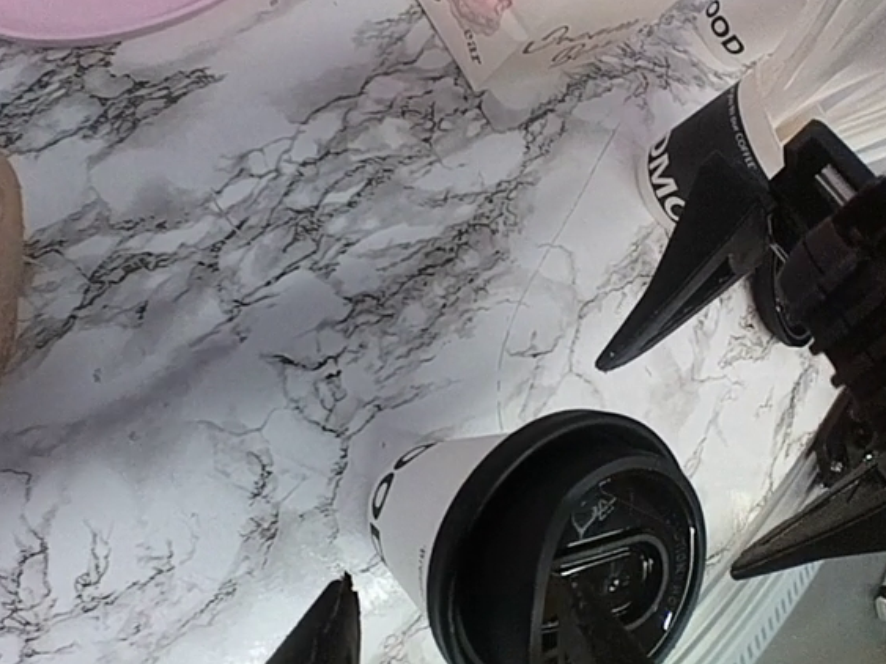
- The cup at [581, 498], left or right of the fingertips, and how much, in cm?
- My estimate is 2.8 centimetres to the right.
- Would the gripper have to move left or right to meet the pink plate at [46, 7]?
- It's left for the pink plate at [46, 7].
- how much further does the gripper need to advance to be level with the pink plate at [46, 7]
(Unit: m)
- The pink plate at [46, 7] is 0.158 metres ahead.
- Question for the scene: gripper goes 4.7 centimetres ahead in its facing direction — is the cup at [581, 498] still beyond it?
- no
